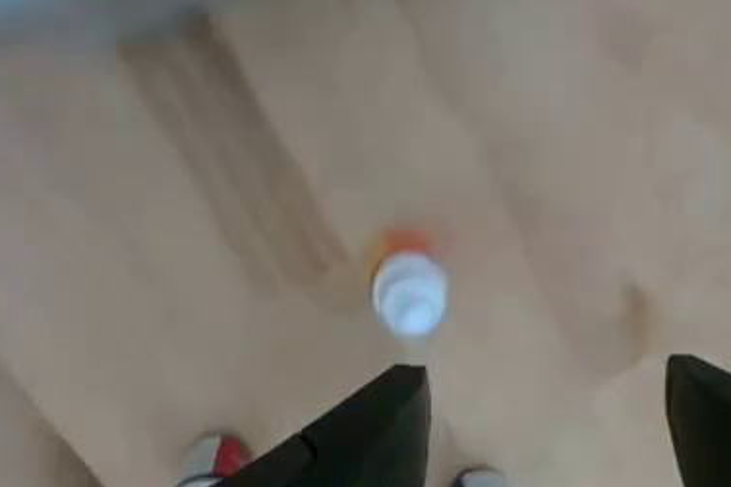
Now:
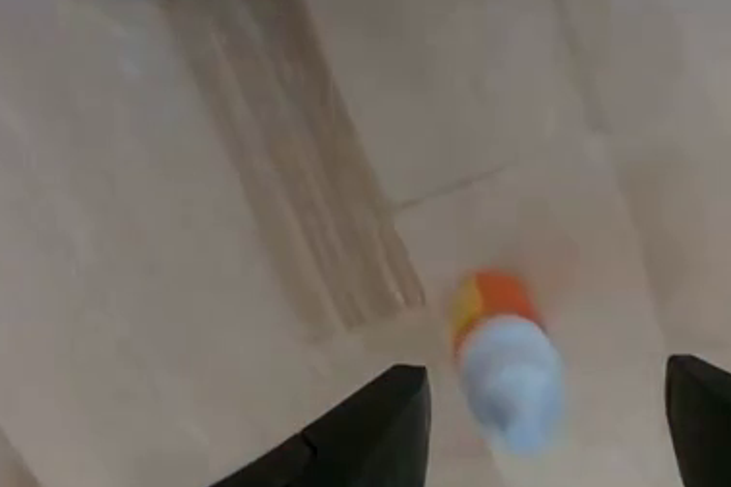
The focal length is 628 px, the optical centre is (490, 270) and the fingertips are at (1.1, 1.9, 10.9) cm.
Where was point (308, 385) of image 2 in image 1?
[266, 333]
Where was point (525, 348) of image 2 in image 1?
[422, 275]
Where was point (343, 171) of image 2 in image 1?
[275, 168]
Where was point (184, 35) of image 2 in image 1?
[143, 81]
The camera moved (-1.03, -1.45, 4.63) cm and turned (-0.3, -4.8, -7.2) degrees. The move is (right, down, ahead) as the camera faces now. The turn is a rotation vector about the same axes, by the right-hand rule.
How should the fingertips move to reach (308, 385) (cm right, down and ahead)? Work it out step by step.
Match in image 1: (266, 333)
Lens distortion: small
Without the rotation = (266, 333) rotated by (0.3, 4.8, 7.2) degrees = (318, 304)
Disparity in y = 304 - 385 = -81 px
Pixels from centre = 304 - 270 = 34 px
Depth = (focal length * move down - pixels from centre * move ahead) / disparity = (628 * (-1.45) - 34 * 4.63) / (-81) = (-910.6 - 157.42) / (-81) = -1068.02 / (-81) = 13.2 cm
Right of the camera = (x - centre x) * depth / focal length = (308 - 490) * 13.2 / 628 = -3.8 cm
Down from the camera = (y - centre y) * depth / focal length = (385 - 270) * 13.2 / 628 = 2.4 cm
Offset = (right, down, depth) - fingertips = (-3.8, 2.4, 13.2) - (1.1, 1.9, 10.9) = (-4.9, 0.5, 2.3) cm
Would closing now pinch that exact spot? no
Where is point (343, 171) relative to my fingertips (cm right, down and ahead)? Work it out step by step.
Match in image 1: (275, 168)
Lens distortion: small
Without the rotation = (275, 168) rotated by (0.3, 4.8, 7.2) degrees = (346, 145)
Disparity in y = 145 - 171 = -26 px
Pixels from centre = 145 - 270 = -125 px
Depth = (focal length * move down - pixels from centre * move ahead) / disparity = (628 * (-1.45) - (-125) * 4.63) / (-26) = (-910.6 - (-578.75)) / (-26) = -331.85 / (-26) = 12.8 cm
Right of the camera = (x - centre x) * depth / focal length = (343 - 490) * 12.8 / 628 = -3.0 cm
Down from the camera = (y - centre y) * depth / focal length = (171 - 270) * 12.8 / 628 = -2.0 cm
Offset = (right, down, depth) - fingertips = (-3.0, -2.0, 12.8) - (1.1, 1.9, 10.9) = (-4.1, -3.9, 1.9) cm
Would closing now pinch that exact spot? no
